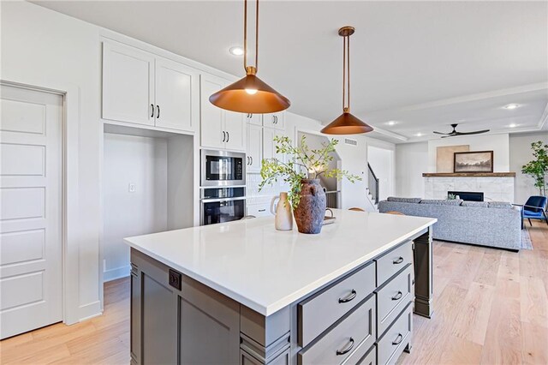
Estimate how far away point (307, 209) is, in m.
1.709
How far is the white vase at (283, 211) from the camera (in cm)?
185.7
